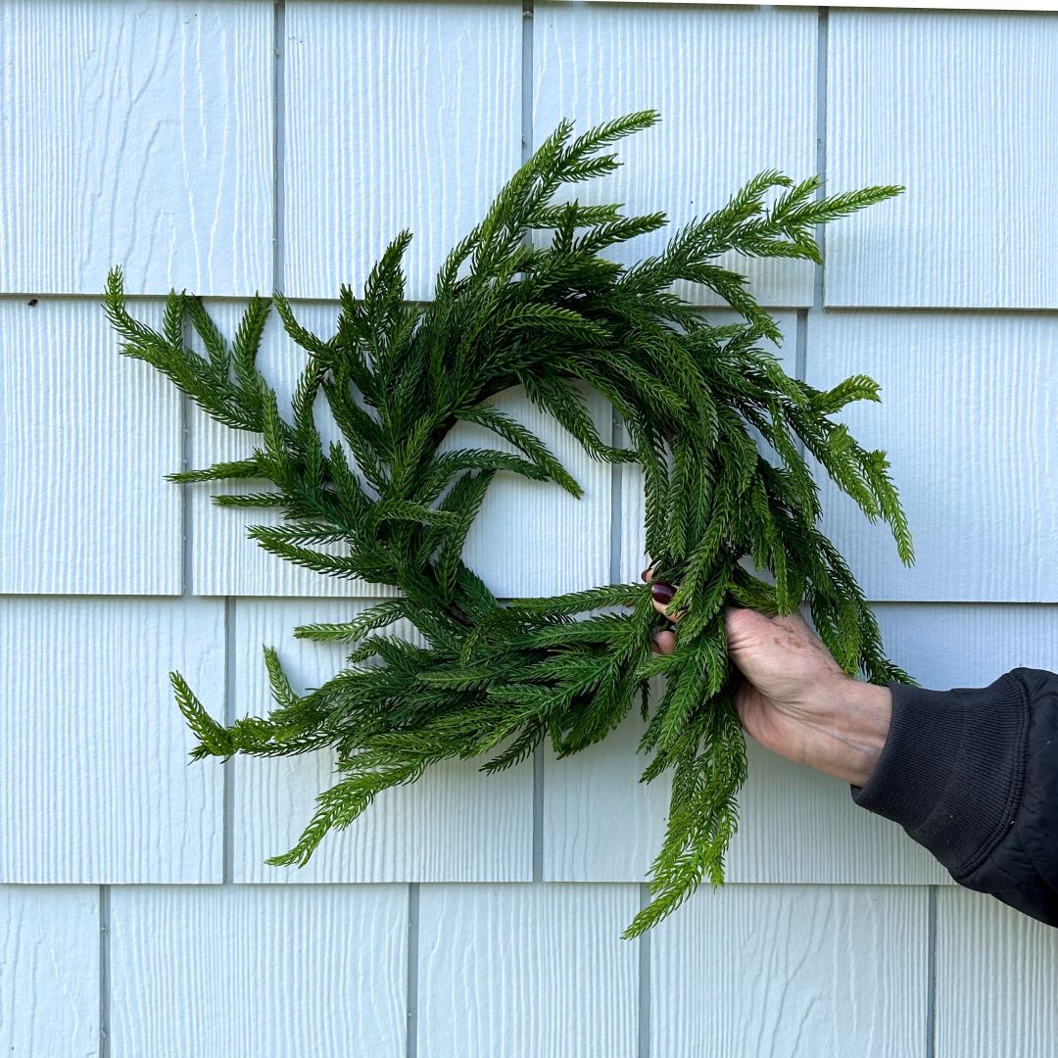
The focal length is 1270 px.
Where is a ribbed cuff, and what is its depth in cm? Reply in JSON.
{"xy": [951, 768], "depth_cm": 67.5}
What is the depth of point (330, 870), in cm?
75.0
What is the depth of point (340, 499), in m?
0.716
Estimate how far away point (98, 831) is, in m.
0.746
